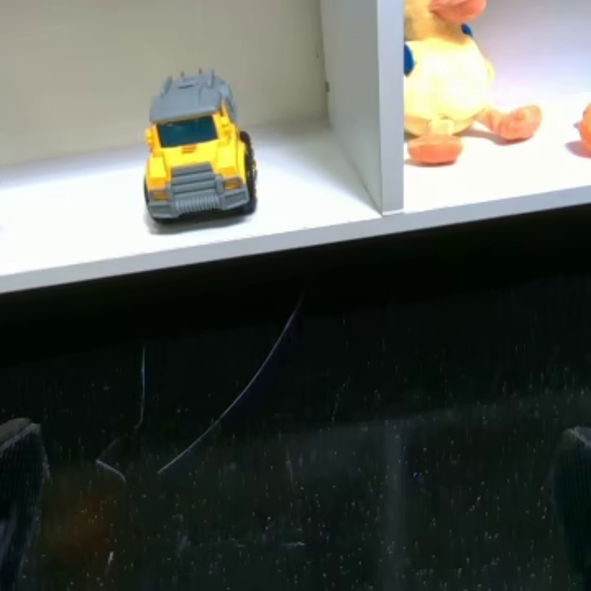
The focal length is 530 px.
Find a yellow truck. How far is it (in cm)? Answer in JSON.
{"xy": [202, 156], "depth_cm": 29.0}
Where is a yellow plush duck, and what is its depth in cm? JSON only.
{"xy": [447, 64], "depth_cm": 34.0}
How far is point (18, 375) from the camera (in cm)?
37.6
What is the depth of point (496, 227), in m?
0.464
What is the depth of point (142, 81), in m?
0.438
